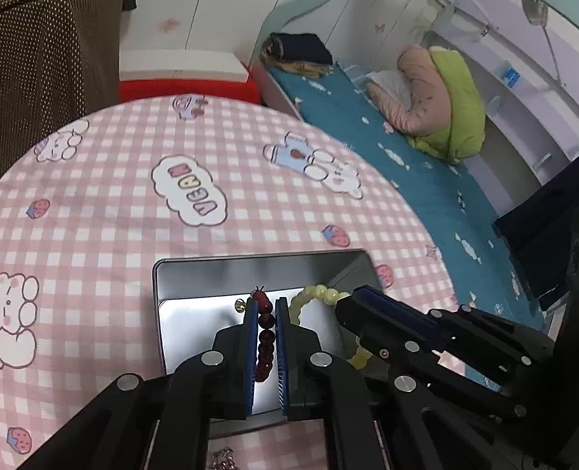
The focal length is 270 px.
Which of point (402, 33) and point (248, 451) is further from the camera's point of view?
point (402, 33)

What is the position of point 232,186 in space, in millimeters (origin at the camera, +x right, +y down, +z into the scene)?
(-58, -49, 271)

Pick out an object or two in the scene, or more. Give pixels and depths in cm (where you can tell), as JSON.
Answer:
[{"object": "pink checked cloth", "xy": [90, 224], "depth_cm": 18.9}, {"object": "bed", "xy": [421, 172], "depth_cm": 113.4}, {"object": "yellow bracelet", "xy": [311, 295]}, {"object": "dark red bead bracelet", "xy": [266, 339]}, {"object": "shallow silver metal tray", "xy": [188, 287], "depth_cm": 16.9}]

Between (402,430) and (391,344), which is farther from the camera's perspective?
(391,344)

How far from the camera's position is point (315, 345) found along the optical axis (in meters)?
0.090

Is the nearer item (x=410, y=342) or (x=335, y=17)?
(x=410, y=342)

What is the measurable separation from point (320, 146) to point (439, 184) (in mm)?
1037

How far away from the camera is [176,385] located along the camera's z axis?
0.064 meters

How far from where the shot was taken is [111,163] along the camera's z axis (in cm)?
23.0

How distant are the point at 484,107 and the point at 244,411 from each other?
69.01 inches

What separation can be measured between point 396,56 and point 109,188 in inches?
81.70

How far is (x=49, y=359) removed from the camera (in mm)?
121

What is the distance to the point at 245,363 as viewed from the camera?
8.0cm

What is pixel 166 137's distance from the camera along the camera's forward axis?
0.278m

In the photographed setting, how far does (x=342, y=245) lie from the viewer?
0.930ft

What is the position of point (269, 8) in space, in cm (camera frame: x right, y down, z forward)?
(-7.7, -120.7, 107.9)

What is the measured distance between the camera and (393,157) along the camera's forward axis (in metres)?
1.089

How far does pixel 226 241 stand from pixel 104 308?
119mm
